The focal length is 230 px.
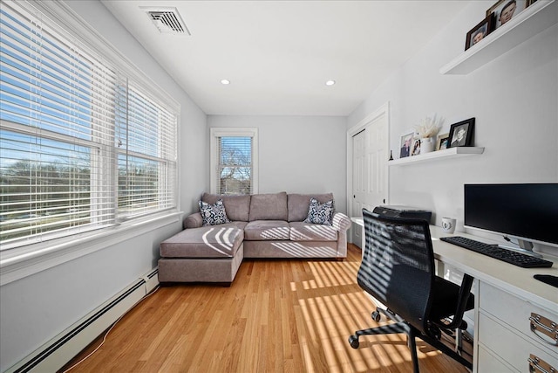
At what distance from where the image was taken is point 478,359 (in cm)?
107

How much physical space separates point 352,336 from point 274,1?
251cm

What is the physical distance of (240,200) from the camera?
4191 mm

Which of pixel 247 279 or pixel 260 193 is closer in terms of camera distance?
pixel 247 279

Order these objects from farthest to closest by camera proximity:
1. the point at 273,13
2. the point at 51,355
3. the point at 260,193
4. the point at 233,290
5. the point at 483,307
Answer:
the point at 260,193, the point at 233,290, the point at 273,13, the point at 51,355, the point at 483,307

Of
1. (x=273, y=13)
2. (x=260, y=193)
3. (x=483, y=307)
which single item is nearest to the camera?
(x=483, y=307)

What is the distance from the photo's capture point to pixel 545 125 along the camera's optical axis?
1.26 m

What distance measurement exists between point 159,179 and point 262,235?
1580 millimetres

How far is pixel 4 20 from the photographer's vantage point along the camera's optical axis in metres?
1.14

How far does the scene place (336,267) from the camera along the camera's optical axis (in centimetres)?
316

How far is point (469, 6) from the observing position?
1730 millimetres

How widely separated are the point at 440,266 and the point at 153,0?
304 cm

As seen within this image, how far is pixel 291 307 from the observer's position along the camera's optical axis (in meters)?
2.13

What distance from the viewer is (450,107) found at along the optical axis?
1927mm

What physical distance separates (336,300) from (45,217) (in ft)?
7.77

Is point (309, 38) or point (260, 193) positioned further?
point (260, 193)

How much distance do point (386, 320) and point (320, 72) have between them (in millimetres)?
2710

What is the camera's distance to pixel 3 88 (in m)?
1.15

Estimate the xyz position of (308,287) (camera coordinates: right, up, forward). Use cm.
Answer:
(33, -113, 254)

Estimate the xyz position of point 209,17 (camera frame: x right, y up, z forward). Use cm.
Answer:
(-57, 139, 188)

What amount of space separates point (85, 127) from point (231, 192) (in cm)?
302

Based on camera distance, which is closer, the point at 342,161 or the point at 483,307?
the point at 483,307

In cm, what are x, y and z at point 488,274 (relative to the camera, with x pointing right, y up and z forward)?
(89, -37, 97)
